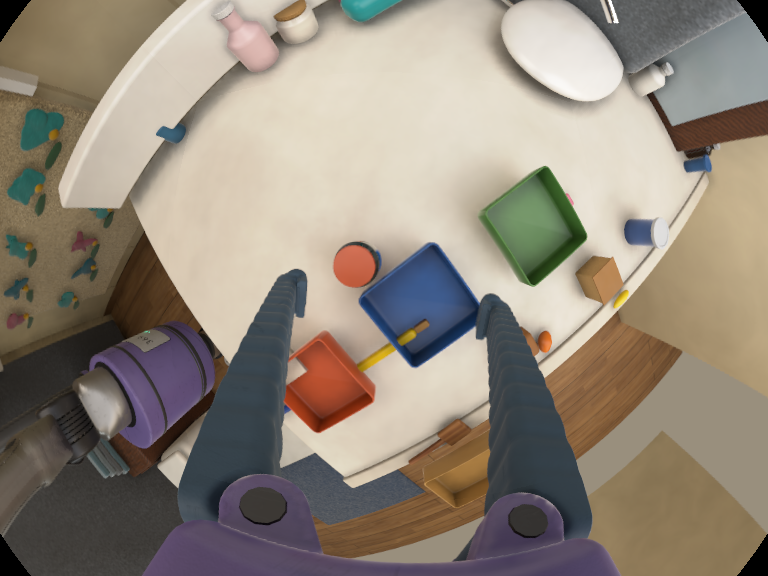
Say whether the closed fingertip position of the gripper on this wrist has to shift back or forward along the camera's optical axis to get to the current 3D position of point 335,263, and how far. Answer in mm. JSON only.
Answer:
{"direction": "forward", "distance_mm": 78}

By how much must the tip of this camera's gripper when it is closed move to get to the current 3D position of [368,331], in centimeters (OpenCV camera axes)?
(-3.8, 6.3, 18.9)

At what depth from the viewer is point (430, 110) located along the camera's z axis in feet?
1.360

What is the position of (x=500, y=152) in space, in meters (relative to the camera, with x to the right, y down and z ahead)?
(0.210, -0.244, 0.423)

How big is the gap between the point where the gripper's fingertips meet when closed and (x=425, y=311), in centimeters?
14.2

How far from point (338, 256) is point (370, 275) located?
0.052 meters

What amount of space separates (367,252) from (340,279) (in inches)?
2.13

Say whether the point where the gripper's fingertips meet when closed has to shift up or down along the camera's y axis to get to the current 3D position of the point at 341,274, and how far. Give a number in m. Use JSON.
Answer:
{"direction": "up", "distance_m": 0.034}

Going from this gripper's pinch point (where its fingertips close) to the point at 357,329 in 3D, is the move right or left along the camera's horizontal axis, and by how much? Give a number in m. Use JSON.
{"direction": "left", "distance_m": 0.058}

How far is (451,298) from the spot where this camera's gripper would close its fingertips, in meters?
0.157

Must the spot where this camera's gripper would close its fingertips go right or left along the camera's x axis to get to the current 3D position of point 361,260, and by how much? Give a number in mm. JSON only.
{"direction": "left", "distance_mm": 41}

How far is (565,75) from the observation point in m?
0.319

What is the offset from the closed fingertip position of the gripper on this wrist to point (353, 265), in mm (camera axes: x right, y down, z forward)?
(-53, -47, 78)

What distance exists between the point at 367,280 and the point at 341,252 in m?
0.054

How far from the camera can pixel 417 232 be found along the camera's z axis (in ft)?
1.498

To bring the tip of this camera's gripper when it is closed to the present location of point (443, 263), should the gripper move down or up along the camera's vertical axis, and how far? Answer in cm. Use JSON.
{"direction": "up", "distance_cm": 5.3}

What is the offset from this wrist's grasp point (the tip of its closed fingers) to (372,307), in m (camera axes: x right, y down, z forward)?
(-0.028, 0.015, 0.128)

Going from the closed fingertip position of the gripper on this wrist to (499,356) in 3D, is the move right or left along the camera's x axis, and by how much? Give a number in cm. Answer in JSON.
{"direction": "right", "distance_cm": 5.8}

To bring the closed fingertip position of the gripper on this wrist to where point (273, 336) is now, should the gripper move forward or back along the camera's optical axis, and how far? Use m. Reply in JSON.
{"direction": "back", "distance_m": 0.174}

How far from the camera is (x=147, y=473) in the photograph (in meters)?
1.019
